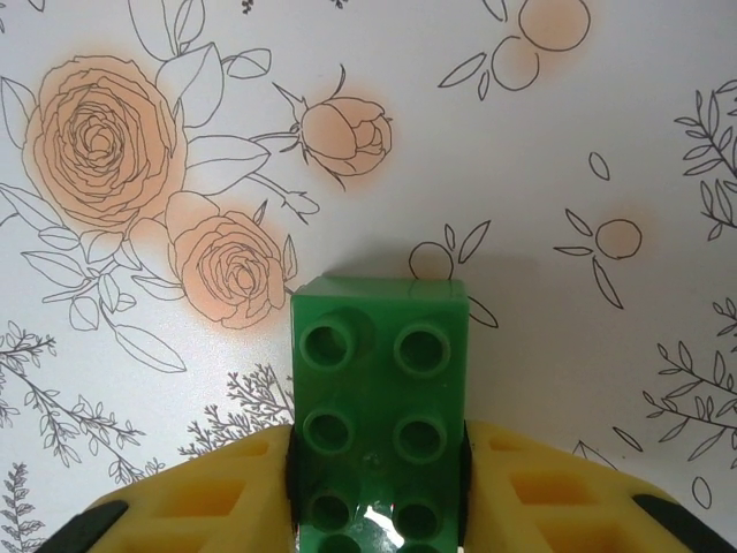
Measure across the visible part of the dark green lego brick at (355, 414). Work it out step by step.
Physical span ≈ 3.1 cm
Opposite edges: (295, 414), (463, 414)
Span in the image = 463 − 295 = 168 px
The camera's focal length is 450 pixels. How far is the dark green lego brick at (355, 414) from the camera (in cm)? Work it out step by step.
Distance = focal length × physical span / span in the image = 450 × 3.1 / 168 = 8.3 cm
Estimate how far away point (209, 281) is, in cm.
10.4
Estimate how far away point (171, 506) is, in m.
0.07
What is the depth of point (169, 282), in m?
0.11
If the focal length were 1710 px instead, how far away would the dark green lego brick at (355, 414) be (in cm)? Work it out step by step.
Distance = focal length × physical span / span in the image = 1710 × 3.1 / 168 = 31.6 cm
